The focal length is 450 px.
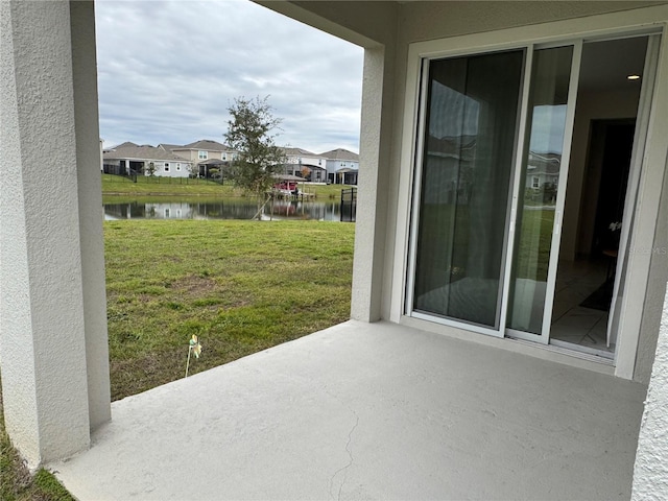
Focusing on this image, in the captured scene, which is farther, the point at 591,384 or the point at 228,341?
the point at 228,341

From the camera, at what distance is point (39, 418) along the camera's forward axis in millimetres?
2039

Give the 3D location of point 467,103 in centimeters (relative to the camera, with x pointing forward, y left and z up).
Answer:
(403, -120, 132)

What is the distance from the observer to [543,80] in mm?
3658

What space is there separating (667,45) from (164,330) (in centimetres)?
459

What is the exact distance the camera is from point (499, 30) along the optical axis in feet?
12.2

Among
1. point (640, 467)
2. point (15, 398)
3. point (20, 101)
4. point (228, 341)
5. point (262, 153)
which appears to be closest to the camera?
point (640, 467)

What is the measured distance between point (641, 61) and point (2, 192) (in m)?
6.03

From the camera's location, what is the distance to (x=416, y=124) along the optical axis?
14.0 feet

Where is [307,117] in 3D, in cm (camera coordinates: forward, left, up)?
(1889, 113, 563)

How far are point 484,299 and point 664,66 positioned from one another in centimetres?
218

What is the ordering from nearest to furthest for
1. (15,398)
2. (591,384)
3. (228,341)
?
(15,398) < (591,384) < (228,341)

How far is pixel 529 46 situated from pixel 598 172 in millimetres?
5495

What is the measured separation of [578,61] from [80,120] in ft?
11.4

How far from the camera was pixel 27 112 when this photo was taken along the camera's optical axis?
1.82 m

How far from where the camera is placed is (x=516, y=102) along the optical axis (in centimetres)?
378

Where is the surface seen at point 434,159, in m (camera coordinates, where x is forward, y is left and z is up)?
(4.25, -0.96, 0.87)

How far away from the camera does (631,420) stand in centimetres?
277

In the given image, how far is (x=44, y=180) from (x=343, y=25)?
2654mm

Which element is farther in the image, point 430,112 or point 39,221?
point 430,112

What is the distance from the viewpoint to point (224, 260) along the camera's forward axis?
7.30 metres

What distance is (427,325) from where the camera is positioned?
4363 millimetres

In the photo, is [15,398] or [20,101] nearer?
[20,101]
